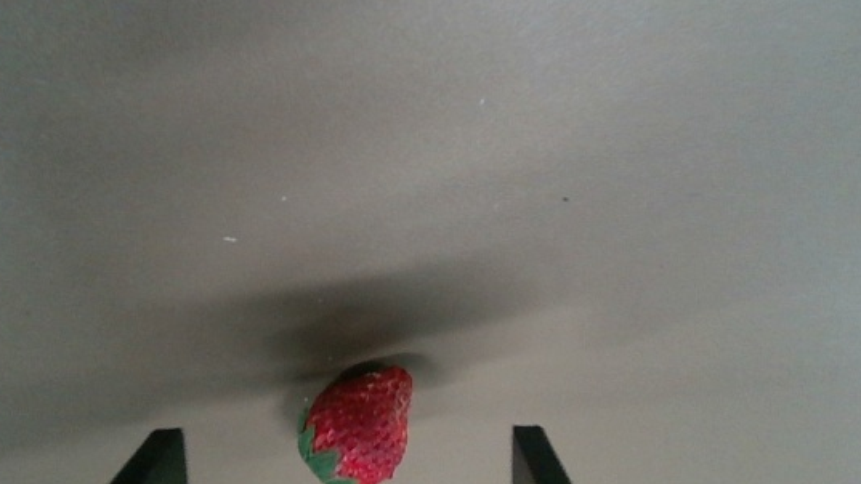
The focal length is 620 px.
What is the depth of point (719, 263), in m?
0.183
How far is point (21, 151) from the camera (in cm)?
13.6
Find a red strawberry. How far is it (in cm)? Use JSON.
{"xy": [351, 439], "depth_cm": 16.8}
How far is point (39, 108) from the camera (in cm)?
13.1
